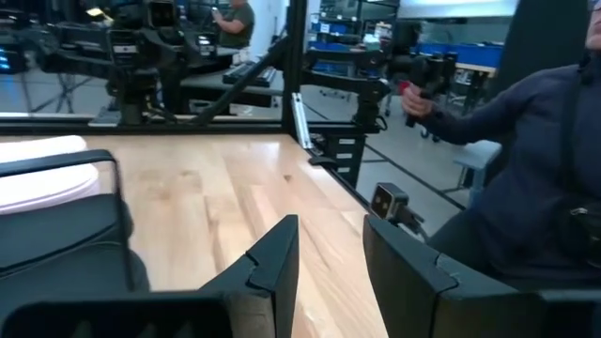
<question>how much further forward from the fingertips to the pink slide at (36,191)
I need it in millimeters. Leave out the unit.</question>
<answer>172</answer>
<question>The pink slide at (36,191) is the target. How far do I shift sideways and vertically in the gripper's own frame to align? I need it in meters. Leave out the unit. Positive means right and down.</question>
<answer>[-0.272, 0.063]</answer>
